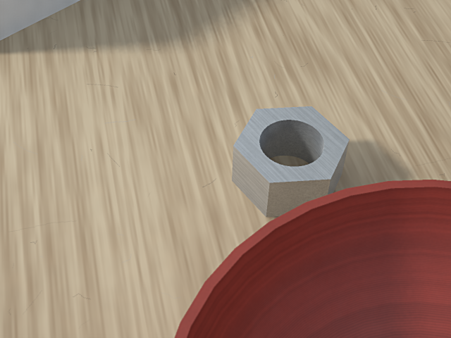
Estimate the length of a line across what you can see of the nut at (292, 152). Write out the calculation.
Actual size ≈ 4.3 cm
Opposite edges: (251, 200), (324, 117)
Size in the image = √((324 - 251)² + (200 - 117)²) = 111 px
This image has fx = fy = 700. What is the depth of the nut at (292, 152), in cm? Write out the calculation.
Distance = focal length · actual size / size in the image = 700 · 4.3 / 111 = 27.1 cm
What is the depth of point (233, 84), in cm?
31.7
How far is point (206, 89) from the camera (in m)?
0.314
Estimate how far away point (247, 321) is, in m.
0.205
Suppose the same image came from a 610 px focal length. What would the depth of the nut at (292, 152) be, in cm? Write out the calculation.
Distance = focal length · actual size / size in the image = 610 · 4.3 / 111 = 23.6 cm
